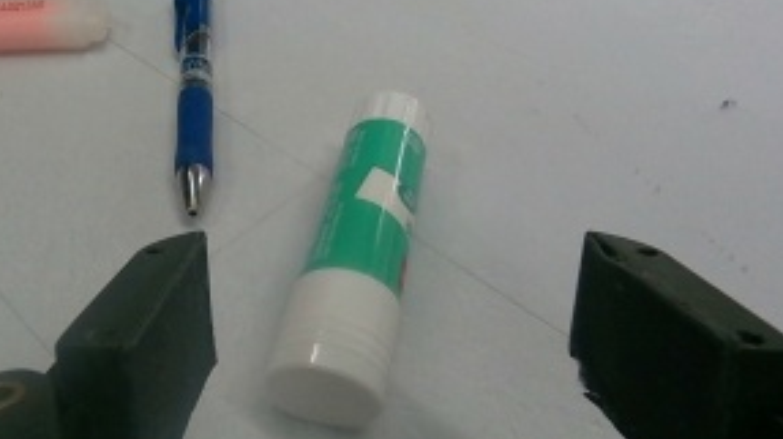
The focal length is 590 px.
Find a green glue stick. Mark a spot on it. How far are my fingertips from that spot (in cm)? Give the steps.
Where the fingertips would meet: pixel (386, 284), depth ≈ 11.2 cm
Green glue stick: pixel (326, 377), depth ≈ 11.8 cm
Ahead = object depth - fingertip depth = 11.8 - 11.2 = 0.6 cm
Right of the fingertips ≈ -1.2 cm
Down from the fingertips ≈ 1.9 cm
Straight-line distance = √(ahead² + right² + down²) = √(0.6² + (-1.2)² + 1.9²) = 2.3 cm
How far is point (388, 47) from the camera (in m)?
0.240
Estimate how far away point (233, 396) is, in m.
0.139
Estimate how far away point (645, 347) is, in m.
0.080
